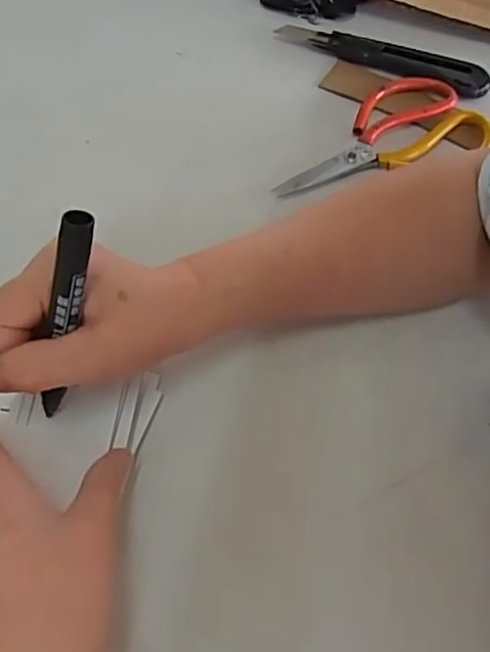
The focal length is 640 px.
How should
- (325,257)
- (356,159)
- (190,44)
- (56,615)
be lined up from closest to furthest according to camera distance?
(56,615) < (325,257) < (356,159) < (190,44)

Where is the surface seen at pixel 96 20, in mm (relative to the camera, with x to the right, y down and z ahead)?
(-136, -279, 539)

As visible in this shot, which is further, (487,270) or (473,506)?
(487,270)

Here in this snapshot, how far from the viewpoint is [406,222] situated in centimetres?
38.8

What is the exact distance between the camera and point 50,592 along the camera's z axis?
0.823ft

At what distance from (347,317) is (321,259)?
51 mm

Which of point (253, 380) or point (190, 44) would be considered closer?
point (253, 380)

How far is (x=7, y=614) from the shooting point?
0.788 feet

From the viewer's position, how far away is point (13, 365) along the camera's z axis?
0.29 meters

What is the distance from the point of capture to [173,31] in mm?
535

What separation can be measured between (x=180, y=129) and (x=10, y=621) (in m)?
0.35

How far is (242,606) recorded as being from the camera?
1.147 feet

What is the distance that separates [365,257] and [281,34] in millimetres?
270

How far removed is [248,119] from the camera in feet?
1.61

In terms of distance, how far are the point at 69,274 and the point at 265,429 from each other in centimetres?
16.2

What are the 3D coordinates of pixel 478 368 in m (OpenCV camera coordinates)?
(0.139, 0.021, 0.402)

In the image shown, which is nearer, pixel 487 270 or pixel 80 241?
pixel 80 241

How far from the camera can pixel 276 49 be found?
534 millimetres

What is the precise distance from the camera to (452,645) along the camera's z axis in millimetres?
340

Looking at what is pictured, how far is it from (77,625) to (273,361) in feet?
0.61

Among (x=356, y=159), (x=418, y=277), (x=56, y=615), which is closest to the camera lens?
(x=56, y=615)

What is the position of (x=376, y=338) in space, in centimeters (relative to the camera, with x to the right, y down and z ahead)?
(8.1, 0.4, 40.6)

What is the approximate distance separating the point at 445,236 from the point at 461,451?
0.12 meters
